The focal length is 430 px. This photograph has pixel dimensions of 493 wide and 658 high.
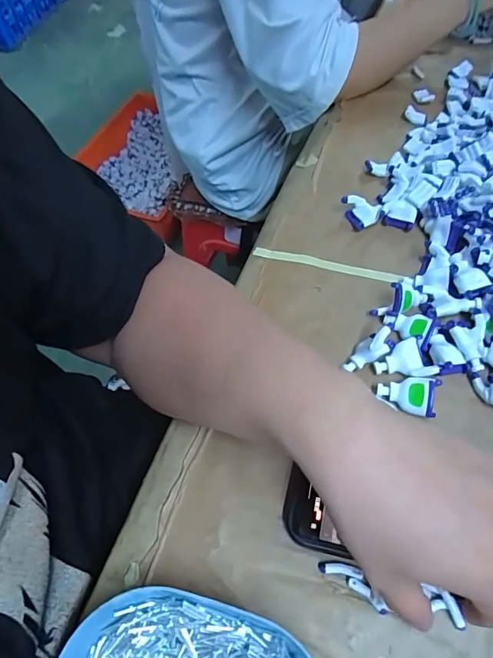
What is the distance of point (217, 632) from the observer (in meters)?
0.226

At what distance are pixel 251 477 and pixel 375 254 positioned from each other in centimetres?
22.8

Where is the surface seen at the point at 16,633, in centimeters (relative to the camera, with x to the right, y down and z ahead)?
(-12.8, 16.9, 23.5)

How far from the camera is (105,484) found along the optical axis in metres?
0.339

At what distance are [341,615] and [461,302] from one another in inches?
9.35

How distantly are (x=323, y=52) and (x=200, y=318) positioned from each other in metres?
0.380

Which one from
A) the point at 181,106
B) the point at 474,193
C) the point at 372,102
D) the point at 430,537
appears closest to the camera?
the point at 430,537

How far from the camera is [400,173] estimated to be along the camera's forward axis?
43.0cm

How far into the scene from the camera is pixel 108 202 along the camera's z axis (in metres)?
0.286

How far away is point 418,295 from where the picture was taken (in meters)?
0.349

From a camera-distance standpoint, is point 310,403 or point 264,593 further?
point 264,593

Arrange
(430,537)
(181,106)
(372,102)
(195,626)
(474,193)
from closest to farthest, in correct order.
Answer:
(430,537) < (195,626) < (474,193) < (372,102) < (181,106)

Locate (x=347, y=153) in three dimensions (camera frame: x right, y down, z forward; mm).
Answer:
(110, -188, 477)

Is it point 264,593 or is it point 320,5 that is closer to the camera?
point 264,593

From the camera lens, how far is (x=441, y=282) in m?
0.349

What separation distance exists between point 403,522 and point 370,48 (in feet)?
1.768

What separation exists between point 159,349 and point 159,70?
626 millimetres

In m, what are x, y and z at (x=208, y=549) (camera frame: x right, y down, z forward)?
(-0.024, 0.137, 0.261)

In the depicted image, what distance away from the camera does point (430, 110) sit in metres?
0.511

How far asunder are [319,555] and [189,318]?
16.9 cm

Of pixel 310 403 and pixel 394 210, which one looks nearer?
pixel 310 403

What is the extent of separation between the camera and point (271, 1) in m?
0.480

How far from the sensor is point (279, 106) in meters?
0.584
